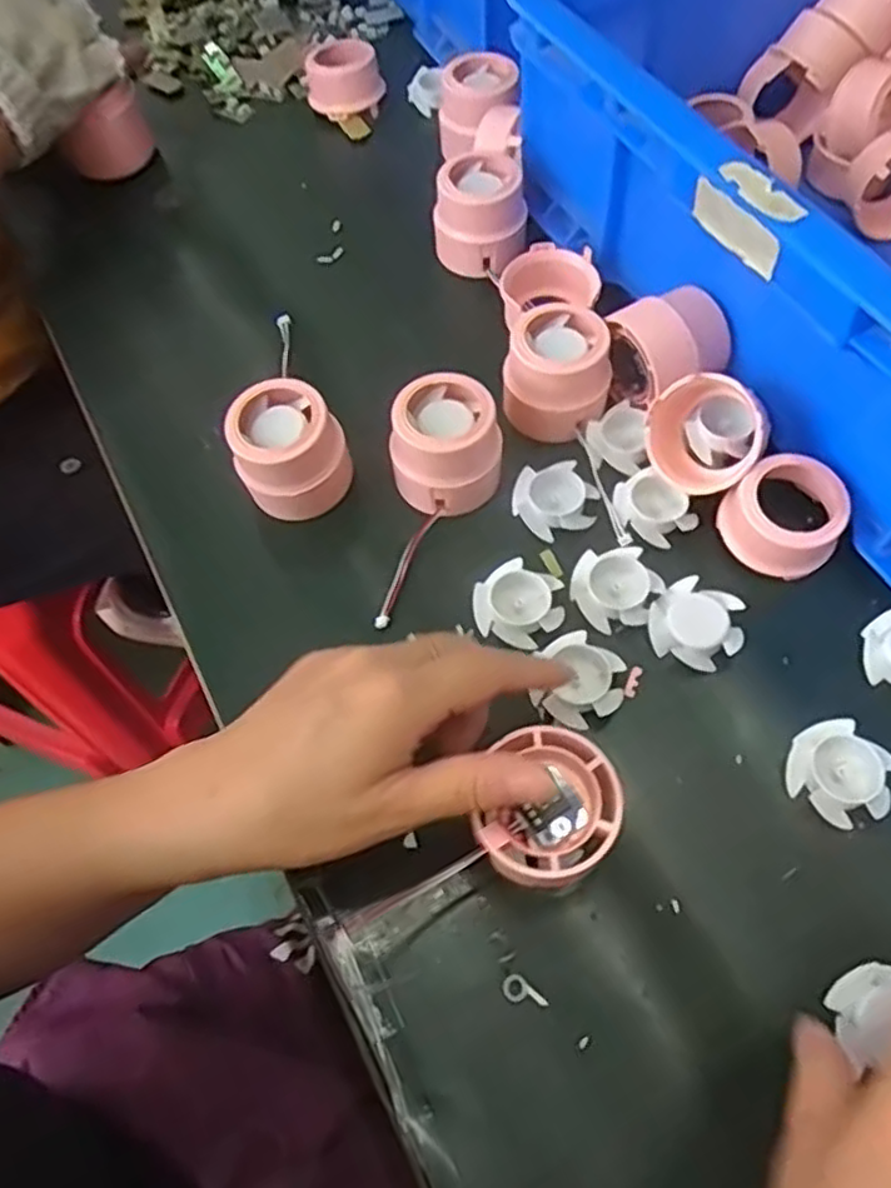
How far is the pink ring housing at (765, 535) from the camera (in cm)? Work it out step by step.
Endpoints: (715, 518), (850, 518)
Physical size ≈ 6.2 cm
Size in pixels = 850 - 715 = 135 px
Focal length ≈ 800 px
Depth = focal length × physical size / size in pixels = 800 × 6.2 / 135 = 36.7 cm
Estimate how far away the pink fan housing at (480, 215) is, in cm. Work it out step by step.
Endpoints: (480, 151), (480, 279)
Physical size ≈ 7.6 cm
Size in pixels = 279 - 151 = 128 px
Depth = focal length × physical size / size in pixels = 800 × 7.6 / 128 = 47.5 cm
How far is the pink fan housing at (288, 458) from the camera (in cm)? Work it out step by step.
Endpoints: (256, 384), (321, 516)
Physical size ≈ 7.3 cm
Size in pixels = √((321 - 256)² + (516 - 384)²) = 147 px
Depth = focal length × physical size / size in pixels = 800 × 7.3 / 147 = 39.7 cm
